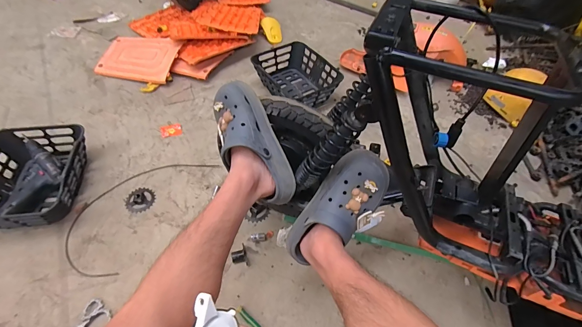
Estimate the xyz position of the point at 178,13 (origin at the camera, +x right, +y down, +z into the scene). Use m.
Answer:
(-0.602, -0.798, 1.601)

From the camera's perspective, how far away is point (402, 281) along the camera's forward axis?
2.690 feet

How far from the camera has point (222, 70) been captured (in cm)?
132.9

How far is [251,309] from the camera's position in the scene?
0.752 meters

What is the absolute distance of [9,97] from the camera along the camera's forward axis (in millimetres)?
1153

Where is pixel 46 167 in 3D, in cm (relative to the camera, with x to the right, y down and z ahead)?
(-73.4, 1.1, 90.3)

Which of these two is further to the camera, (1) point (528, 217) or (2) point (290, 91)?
(2) point (290, 91)

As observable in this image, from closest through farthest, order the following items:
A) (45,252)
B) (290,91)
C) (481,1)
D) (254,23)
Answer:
(45,252) < (290,91) < (254,23) < (481,1)

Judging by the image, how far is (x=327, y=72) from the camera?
1258 mm

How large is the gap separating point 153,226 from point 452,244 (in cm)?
77.2

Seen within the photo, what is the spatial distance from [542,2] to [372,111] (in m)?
1.664

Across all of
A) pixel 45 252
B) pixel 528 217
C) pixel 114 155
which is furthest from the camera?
pixel 114 155

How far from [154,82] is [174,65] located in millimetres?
112

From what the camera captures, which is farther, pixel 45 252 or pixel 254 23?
pixel 254 23

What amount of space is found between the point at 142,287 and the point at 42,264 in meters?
0.631

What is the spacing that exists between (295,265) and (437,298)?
0.387 meters

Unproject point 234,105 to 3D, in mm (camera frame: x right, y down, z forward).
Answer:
(-115, -119, 614)

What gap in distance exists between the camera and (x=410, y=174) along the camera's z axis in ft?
1.575

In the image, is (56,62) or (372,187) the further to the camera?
(56,62)

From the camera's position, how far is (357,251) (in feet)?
2.812

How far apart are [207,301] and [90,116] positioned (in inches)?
44.65

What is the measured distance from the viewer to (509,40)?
1.586m

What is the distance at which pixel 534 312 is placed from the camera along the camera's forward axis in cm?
71.5
